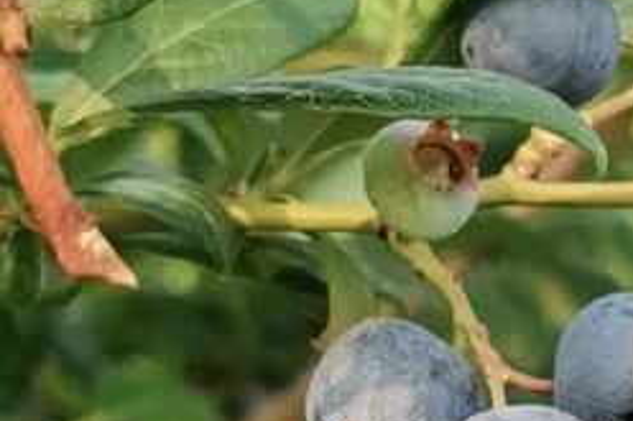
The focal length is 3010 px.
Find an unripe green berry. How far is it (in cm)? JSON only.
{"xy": [422, 177], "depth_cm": 23.4}
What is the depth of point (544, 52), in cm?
24.4
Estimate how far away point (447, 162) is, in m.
0.235
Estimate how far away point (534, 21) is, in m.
0.244
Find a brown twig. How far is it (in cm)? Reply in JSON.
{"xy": [606, 116], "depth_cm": 26.0}
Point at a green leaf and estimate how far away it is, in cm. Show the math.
Location: (379, 98)
Edges: (93, 118), (598, 139)
Size in the image = sqrt((598 - 93)^2 + (139 - 118)^2) = 505 px
Actual size: about 3.7 cm
Depth = focal length * actual size / size in the image = 3010 * 3.7 / 505 = 22.1 cm
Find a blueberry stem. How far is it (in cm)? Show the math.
Location: (468, 322)
Edges: (404, 238), (516, 389)
Size in the image = sqrt((516 - 404)^2 + (389 - 238)^2) = 188 px
Actual size: about 1.5 cm
Depth = focal length * actual size / size in the image = 3010 * 1.5 / 188 = 24.0 cm
